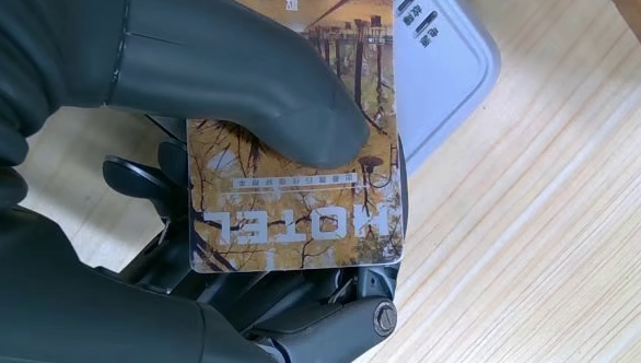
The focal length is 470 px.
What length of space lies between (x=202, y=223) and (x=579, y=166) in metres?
0.18

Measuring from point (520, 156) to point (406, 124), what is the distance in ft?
0.21

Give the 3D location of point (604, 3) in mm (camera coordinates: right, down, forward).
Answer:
(121, -76, 196)

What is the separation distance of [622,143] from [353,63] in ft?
0.54

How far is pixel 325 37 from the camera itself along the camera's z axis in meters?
0.12

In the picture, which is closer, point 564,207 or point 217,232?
point 217,232

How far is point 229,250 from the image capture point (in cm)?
12.5

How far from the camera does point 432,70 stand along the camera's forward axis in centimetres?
18.0

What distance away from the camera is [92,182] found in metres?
0.19

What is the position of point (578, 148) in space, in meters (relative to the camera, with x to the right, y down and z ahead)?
(0.121, -0.016, 0.214)

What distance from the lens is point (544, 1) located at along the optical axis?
0.629 ft

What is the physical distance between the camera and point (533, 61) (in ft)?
0.65

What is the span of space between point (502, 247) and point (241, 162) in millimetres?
153

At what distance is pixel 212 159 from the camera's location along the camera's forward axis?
123 millimetres

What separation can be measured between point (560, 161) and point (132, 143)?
0.19 meters

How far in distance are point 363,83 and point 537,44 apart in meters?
0.11

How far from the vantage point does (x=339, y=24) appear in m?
0.12

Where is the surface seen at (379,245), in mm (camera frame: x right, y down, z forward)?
(16, 18, 128)

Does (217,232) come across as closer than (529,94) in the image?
Yes

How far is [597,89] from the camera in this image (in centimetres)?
20.7
